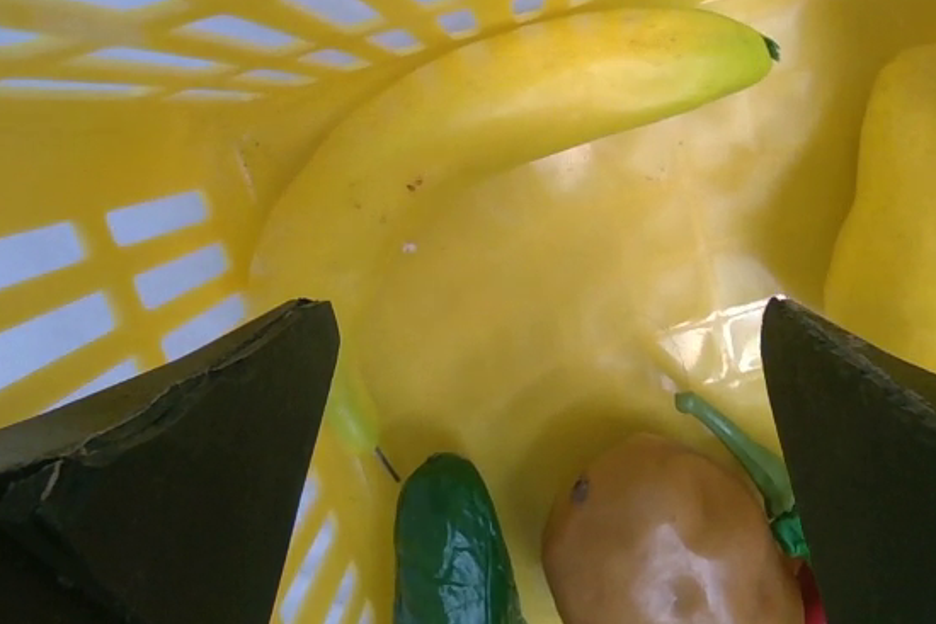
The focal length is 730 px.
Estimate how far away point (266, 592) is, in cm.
11.5
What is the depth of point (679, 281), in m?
0.219
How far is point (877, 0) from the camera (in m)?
0.203
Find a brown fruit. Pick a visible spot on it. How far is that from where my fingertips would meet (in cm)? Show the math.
Where the fingertips would meet: pixel (538, 316), depth ≈ 14.9 cm
Brown fruit: pixel (661, 550), depth ≈ 19.4 cm
Forward = object depth − fingertip depth = 19.4 − 14.9 = 4.5 cm
Right of the fingertips ≈ 3.2 cm
Down from the fingertips ≈ 6.8 cm
Distance = √(forward² + right² + down²) = √(4.5² + 3.2² + 6.8²) = 8.8 cm
